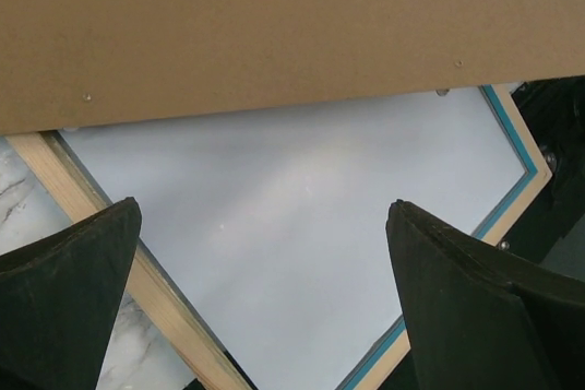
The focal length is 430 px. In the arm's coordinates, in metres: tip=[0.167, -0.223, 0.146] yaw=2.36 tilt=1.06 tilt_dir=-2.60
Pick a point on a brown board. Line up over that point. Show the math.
Brown board: at (87, 7)
Where the gripper would land: (187, 215)
Gap right in the picture ≈ -0.063 m
Gap up in the picture ≈ 0.099 m
Picture right, in the arm's axes = (cos(yaw), sin(yaw)) = (cos(2.36), sin(2.36)) = (-0.710, 0.704)
Picture up, in the arm's axes = (-sin(yaw), cos(yaw)) = (-0.704, -0.710)
Move = gap right · picture right + gap up · picture up = -0.063 · (-0.710, 0.704) + 0.099 · (-0.704, -0.710) = (-0.025, -0.115) m
New position = tip + move = (0.167, -0.223) + (-0.025, -0.115) = (0.142, -0.338) m
Length of the move = √((-0.025)² + (-0.115)²) = 0.118 m
Lined up already (within 0.02 m)? 0.118 ≥ 0.02, so no
